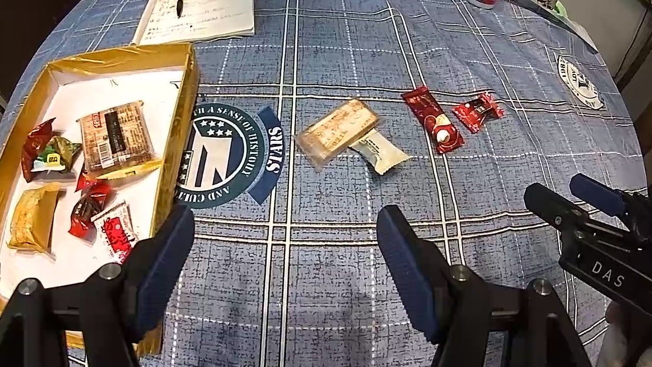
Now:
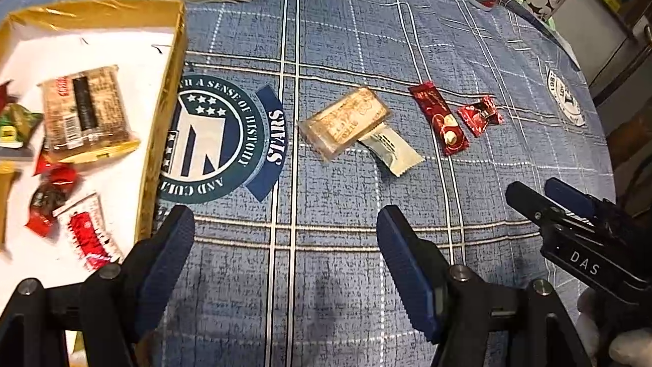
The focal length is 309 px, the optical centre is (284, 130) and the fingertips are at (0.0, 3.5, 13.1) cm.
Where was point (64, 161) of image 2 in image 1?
[99, 178]
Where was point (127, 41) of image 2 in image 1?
[149, 80]
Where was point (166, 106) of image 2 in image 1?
[179, 131]
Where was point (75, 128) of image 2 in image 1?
[107, 152]
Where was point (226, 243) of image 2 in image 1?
[230, 240]
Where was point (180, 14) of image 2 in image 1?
[189, 54]
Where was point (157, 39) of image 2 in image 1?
[174, 76]
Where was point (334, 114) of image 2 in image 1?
[326, 125]
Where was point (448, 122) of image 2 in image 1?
[440, 122]
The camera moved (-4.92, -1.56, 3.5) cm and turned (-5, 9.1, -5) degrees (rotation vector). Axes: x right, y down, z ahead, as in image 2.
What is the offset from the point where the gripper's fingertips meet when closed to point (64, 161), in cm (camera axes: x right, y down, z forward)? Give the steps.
In image 1: (99, 178)
Lens distortion: too large to triangulate
Estimated depth: about 18.4 cm
Right of the camera: about -16.1 cm
Down from the camera: about 2.3 cm
Offset = (right, down, depth) - fingertips = (-16.1, 2.3, 18.4) - (0.0, 3.5, 13.1) = (-16.1, -1.2, 5.3) cm
Between the fingers? no
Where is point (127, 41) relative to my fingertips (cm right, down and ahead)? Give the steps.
In image 1: (149, 80)
Lens distortion: too large to triangulate
Estimated depth: about 27.9 cm
Right of the camera: about -16.1 cm
Down from the camera: about -9.1 cm
Offset = (right, down, depth) - fingertips = (-16.1, -9.1, 27.9) - (0.0, 3.5, 13.1) = (-16.1, -12.6, 14.8) cm
Between the fingers? no
